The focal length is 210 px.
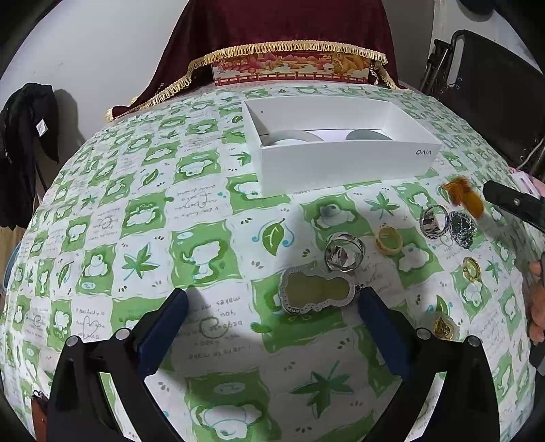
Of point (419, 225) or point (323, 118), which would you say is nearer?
point (419, 225)

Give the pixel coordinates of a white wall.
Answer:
[102,51]

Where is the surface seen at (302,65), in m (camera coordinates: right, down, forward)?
(0.071, -0.399, 0.383)

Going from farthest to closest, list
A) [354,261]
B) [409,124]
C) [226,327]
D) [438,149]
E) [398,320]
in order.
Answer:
[409,124], [438,149], [354,261], [226,327], [398,320]

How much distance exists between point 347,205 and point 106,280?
19.0 cm

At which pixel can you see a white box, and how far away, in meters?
(344, 160), 0.145 meters

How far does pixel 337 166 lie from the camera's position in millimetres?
149

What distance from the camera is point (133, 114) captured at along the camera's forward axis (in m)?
0.335

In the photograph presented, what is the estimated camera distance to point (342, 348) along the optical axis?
94 mm

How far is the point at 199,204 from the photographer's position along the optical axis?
15.2 cm

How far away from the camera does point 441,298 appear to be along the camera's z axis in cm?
10.4

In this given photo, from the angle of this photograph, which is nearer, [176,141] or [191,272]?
[191,272]

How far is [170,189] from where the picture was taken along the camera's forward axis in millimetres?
163

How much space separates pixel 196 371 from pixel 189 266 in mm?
64

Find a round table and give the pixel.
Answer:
[211, 218]

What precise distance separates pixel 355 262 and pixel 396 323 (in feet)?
0.184

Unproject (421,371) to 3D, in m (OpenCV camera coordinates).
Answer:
(0.049, 0.046, 0.044)

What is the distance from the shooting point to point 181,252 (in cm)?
12.7

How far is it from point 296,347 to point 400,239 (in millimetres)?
101

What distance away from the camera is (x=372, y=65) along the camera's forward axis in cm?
38.3
